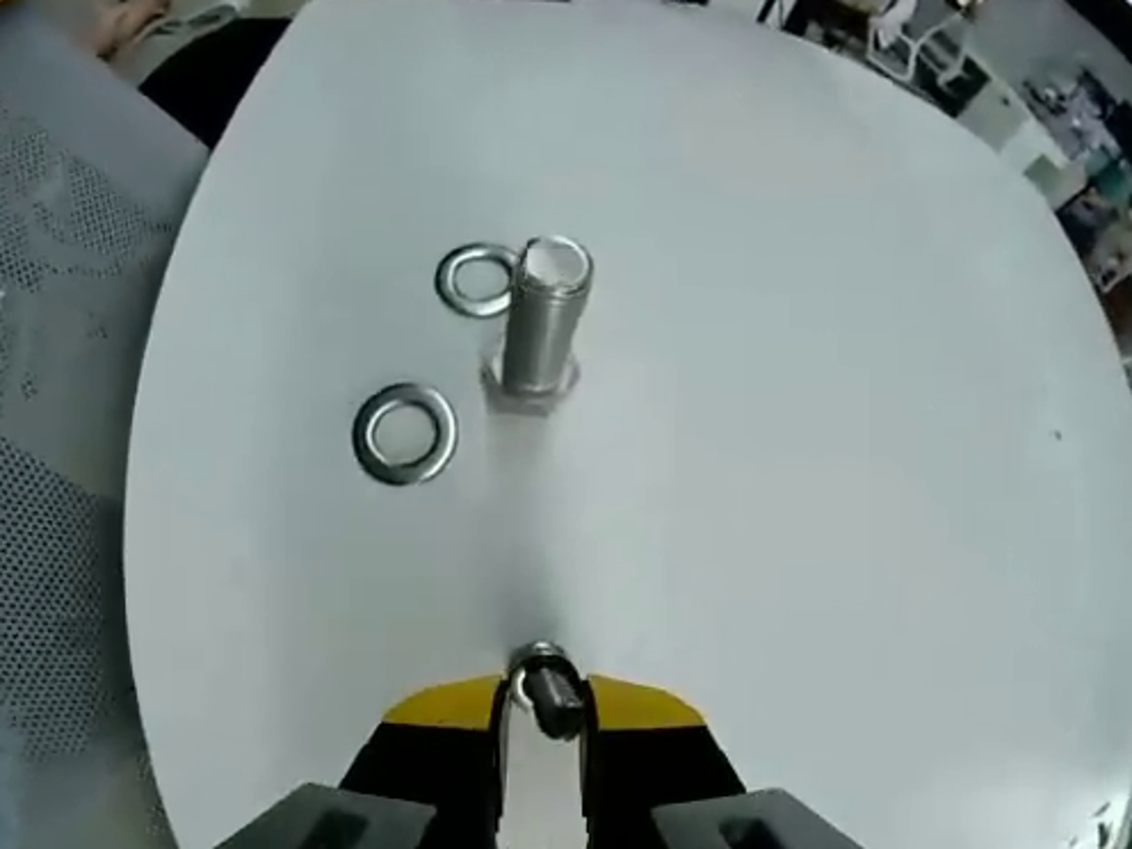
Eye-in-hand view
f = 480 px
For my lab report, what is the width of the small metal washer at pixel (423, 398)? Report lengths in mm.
About 37 mm
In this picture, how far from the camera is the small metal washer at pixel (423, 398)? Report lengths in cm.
About 16.4 cm
